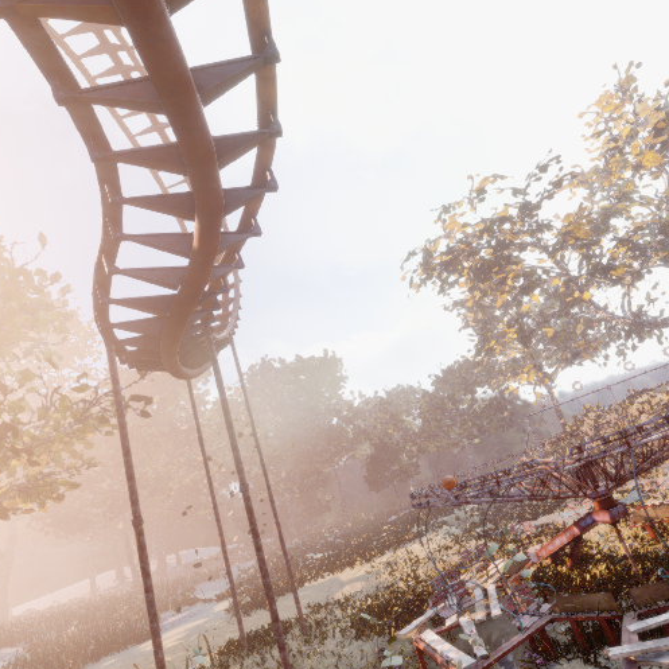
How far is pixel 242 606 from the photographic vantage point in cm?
2427

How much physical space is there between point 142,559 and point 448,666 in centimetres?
660

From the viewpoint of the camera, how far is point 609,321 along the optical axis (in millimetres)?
39703

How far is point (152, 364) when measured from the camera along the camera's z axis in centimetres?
1122

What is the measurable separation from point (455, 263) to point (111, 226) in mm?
35135

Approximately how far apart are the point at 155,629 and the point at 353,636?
7748 mm

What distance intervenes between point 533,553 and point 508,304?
56108 mm

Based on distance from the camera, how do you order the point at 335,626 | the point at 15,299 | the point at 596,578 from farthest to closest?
the point at 15,299 → the point at 335,626 → the point at 596,578

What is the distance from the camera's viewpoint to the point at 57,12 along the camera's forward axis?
3.76 metres

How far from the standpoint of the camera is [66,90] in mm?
4534

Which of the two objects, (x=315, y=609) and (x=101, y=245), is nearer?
(x=101, y=245)

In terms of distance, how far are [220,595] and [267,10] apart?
3908 centimetres

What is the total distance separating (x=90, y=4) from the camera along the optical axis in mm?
3673

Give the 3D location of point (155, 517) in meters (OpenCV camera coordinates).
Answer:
(-26.92, 27.98, 66.79)

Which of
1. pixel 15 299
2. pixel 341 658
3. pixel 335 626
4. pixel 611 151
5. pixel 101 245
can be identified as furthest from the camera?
pixel 611 151

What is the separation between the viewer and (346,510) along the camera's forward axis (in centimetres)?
6665

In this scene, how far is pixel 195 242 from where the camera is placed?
21.0 ft

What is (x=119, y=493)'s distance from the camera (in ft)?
174

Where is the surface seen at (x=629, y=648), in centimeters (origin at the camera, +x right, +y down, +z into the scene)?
(469, 498, 629)

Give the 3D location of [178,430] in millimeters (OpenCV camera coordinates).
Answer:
(-22448, 14066, 64238)

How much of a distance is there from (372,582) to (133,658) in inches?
478

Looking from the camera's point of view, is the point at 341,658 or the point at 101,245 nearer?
the point at 101,245
